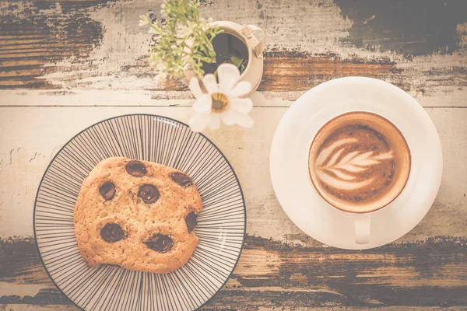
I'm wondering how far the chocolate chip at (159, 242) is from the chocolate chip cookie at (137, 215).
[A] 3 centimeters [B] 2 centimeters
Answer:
A
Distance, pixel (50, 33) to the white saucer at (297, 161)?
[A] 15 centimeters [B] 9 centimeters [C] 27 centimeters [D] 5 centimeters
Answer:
C
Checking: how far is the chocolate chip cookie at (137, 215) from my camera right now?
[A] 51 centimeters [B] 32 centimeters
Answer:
A
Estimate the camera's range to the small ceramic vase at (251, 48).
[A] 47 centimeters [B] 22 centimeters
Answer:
A
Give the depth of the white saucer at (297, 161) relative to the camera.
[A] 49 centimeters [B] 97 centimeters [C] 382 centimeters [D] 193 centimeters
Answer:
A
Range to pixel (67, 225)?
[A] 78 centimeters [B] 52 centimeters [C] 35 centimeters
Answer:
B
